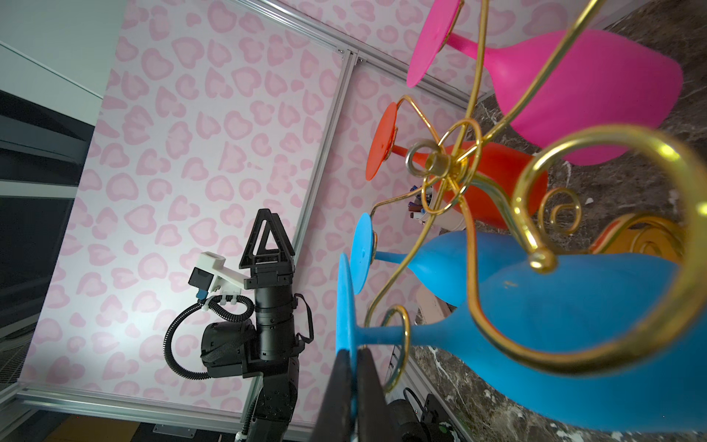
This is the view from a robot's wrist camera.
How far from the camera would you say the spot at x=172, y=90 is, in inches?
25.3 in
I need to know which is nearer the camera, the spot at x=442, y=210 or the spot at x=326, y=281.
the spot at x=442, y=210
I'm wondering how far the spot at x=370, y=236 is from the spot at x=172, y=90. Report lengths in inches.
28.5 in
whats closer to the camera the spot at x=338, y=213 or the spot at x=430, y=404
the spot at x=430, y=404
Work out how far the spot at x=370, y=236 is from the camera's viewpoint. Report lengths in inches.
8.6 in
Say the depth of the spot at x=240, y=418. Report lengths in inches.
27.5 in
